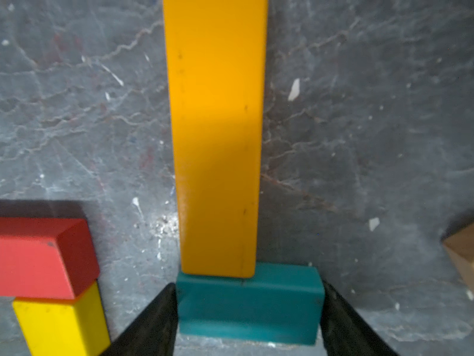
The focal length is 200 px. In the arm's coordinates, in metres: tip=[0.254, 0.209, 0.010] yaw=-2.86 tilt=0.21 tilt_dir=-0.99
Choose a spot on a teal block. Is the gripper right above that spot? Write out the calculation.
Teal block: pixel (248, 302)
Spot straight below the gripper: (255, 292)
Gap right in the image: about -0.002 m
Gap up in the image: about 0.008 m (measured in the arm's xy plane; from this camera angle, the point appears below the landing spot)
Image right, in the arm's axes = (cos(yaw), sin(yaw)) = (cos(-2.86), sin(-2.86)) = (-0.961, -0.278)
Image up, in the arm's axes = (-sin(yaw), cos(yaw)) = (0.278, -0.961)
Move = gap right * image right + gap up * image up = -0.002 * (-0.961, -0.278) + 0.008 * (0.278, -0.961) = (0.004, -0.007) m
Target = tip + move = (0.254, 0.209) + (0.004, -0.007) = (0.258, 0.202) m
Length of the move = sqrt(0.004^2 + (-0.007)^2) = 0.008 m
Lined up (within 0.02 m)? 0.008 < 0.02, so yes
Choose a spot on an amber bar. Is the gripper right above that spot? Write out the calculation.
Amber bar: pixel (214, 138)
Spot straight below the gripper: (255, 292)
Gap right in the image: about -0.013 m
Gap up in the image: about 0.068 m
Image right, in the arm's axes = (cos(yaw), sin(yaw)) = (cos(-2.86), sin(-2.86)) = (-0.961, -0.278)
Image up, in the arm's axes = (-sin(yaw), cos(yaw)) = (0.278, -0.961)
Move = gap right * image right + gap up * image up = -0.013 * (-0.961, -0.278) + 0.068 * (0.278, -0.961) = (0.031, -0.062) m
Target = tip + move = (0.254, 0.209) + (0.031, -0.062) = (0.285, 0.147) m
Length of the move = sqrt(0.031^2 + (-0.062)^2) = 0.069 m
Lined up (within 0.02 m)? 0.069 >= 0.02, so no
